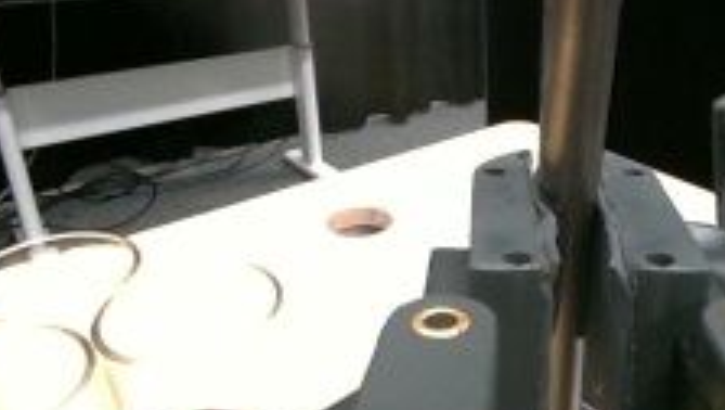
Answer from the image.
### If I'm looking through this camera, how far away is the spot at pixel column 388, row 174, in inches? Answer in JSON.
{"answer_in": 24.2}

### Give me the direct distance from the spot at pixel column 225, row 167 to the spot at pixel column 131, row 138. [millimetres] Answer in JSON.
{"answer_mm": 278}

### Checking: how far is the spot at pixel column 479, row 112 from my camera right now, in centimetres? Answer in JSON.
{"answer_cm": 264.5}

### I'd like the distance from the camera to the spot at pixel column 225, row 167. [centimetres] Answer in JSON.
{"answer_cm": 224.0}

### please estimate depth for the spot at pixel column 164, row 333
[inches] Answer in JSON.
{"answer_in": 11.3}

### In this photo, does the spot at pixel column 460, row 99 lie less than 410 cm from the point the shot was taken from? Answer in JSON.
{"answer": true}

